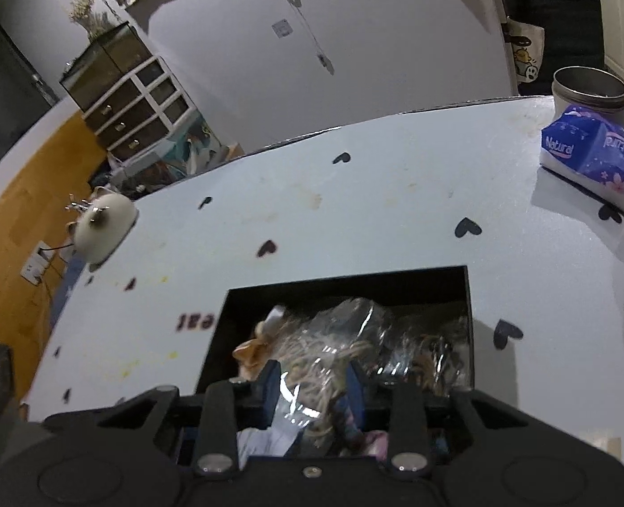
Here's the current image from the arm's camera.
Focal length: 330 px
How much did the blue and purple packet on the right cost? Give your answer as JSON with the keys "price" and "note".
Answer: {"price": null, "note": "The photo doesn't show what the packet cost."}
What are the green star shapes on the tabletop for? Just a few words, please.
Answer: They're dark hearts, not green stars, apparently decoration.
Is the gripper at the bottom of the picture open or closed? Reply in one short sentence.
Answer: The gripper is open, with a gap between its two fingers.
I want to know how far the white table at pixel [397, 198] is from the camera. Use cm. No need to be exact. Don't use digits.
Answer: Thirty-seven centimetres.
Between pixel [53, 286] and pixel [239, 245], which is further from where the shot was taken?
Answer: Pixel [53, 286].
